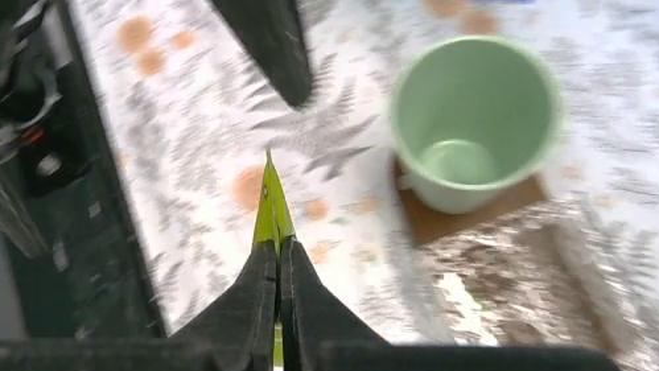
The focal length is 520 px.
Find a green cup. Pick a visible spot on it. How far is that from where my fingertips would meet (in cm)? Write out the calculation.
Where the fingertips would meet: pixel (281, 252), depth ~ 14.9 cm
Green cup: pixel (477, 103), depth ~ 33.9 cm
Ahead = object depth - fingertip depth = 33.9 - 14.9 = 19.0 cm
Right of the fingertips ~ 12.7 cm
Down from the fingertips ~ -7.3 cm
Total distance = sqrt(ahead**2 + right**2 + down**2) = sqrt(19.0**2 + 12.7**2 + (-7.3)**2) = 24.0 cm
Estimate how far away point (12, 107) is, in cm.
48.6
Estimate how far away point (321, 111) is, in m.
0.459
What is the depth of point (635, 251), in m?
0.374
